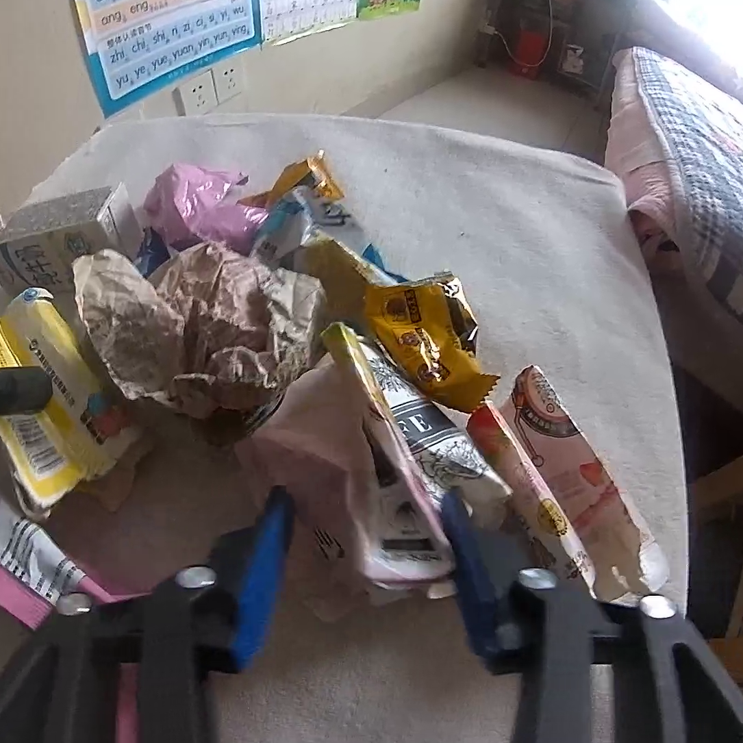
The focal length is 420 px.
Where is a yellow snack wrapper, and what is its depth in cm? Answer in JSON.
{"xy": [425, 325], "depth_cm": 16.3}
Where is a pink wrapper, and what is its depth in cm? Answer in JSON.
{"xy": [185, 204], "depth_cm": 18.4}
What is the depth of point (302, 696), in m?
0.131
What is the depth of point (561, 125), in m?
1.307
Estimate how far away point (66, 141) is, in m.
0.438
